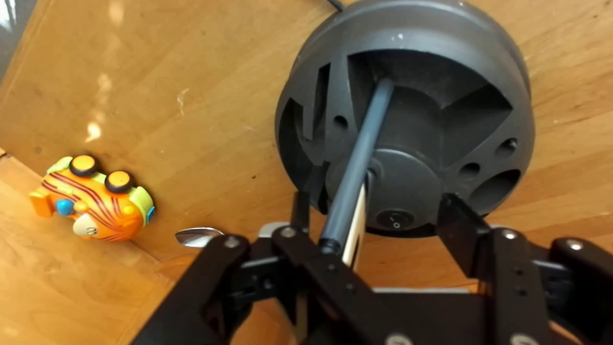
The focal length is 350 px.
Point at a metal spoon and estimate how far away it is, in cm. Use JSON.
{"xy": [197, 236], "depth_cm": 45.1}
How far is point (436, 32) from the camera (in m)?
0.177
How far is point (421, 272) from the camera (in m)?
0.396
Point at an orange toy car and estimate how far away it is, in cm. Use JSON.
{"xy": [96, 206], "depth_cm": 39.1}
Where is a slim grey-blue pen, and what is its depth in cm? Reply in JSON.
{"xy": [359, 160], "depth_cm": 16.8}
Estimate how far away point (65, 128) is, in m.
0.393
